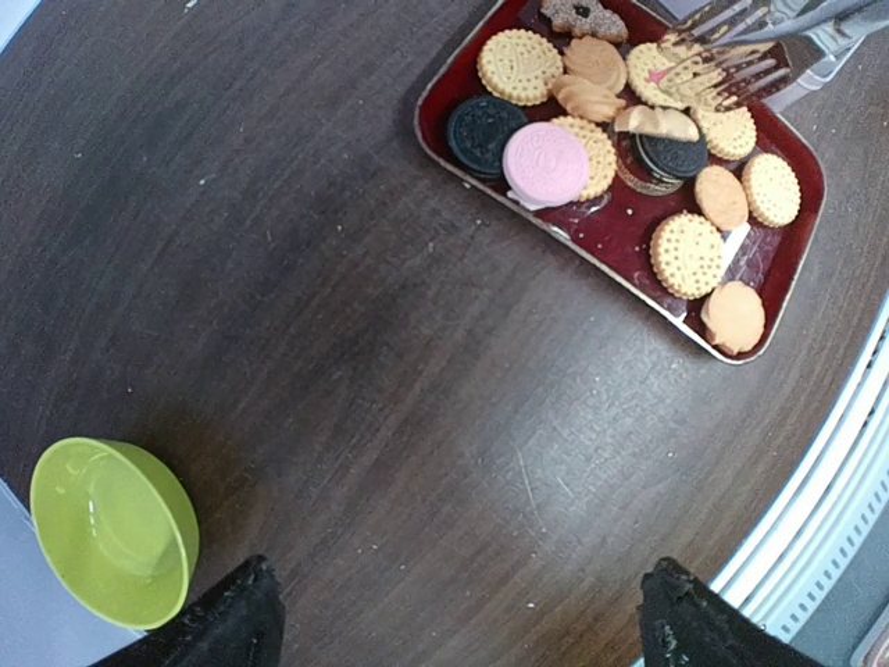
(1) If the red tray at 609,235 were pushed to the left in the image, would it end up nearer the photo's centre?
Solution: yes
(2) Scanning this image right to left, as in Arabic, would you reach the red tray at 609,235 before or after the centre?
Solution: before
